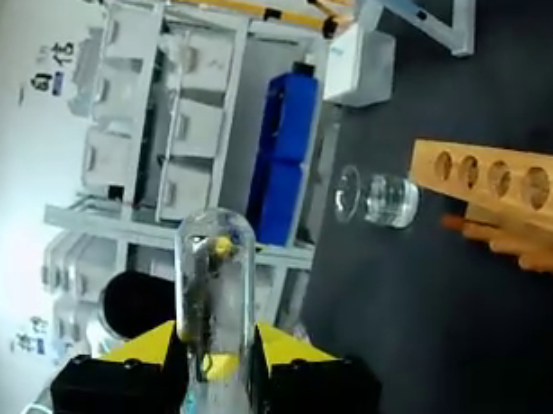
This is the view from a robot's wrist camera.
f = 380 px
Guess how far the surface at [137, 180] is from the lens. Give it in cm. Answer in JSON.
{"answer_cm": 190.3}

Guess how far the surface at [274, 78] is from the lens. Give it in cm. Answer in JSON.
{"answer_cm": 209.9}

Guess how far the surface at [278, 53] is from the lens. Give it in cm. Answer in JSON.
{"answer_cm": 224.9}

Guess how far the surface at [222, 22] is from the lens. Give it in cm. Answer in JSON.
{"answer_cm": 197.2}

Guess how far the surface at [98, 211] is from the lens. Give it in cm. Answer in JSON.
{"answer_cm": 189.7}

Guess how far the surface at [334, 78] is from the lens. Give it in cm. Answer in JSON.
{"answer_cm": 57.4}

